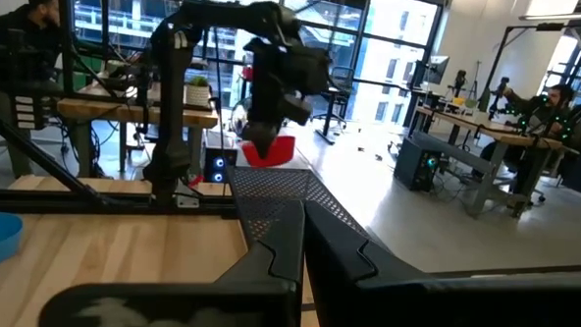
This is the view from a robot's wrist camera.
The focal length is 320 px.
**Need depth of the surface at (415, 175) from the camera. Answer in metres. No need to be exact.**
3.57 m.

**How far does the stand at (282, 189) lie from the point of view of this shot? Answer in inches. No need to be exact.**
27 in.

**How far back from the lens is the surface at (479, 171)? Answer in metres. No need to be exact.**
3.24 m.

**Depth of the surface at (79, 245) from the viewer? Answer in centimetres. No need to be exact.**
60 cm.

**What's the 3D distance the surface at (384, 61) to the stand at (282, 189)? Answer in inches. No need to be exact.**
197 in.

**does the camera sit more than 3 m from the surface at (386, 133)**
Yep.

